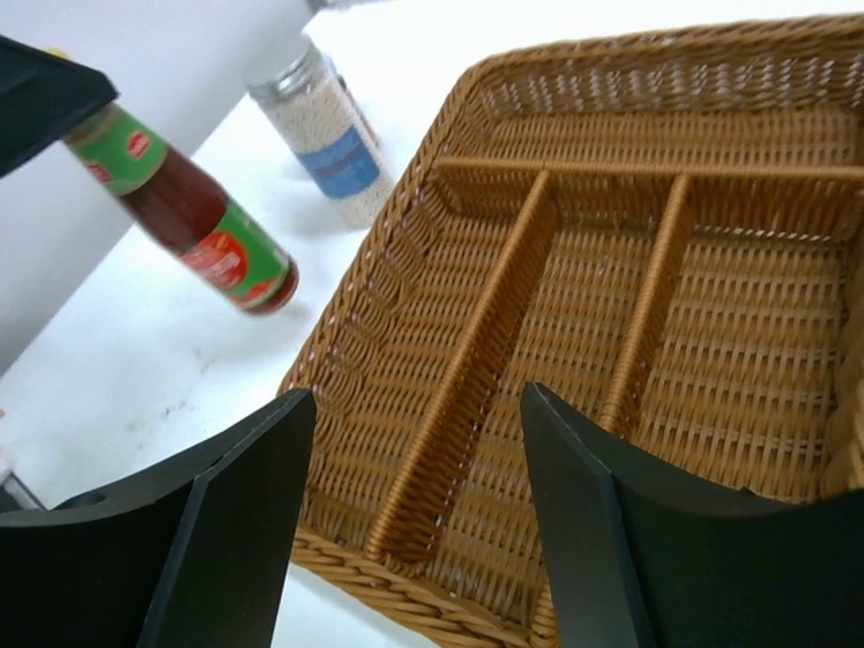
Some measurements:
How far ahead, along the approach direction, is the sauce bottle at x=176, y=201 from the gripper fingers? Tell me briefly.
Looks like 17.1 centimeters.
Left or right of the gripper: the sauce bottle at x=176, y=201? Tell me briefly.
Left, that's it.
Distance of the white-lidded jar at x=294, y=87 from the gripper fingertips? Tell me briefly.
Estimated at 29.7 centimeters.
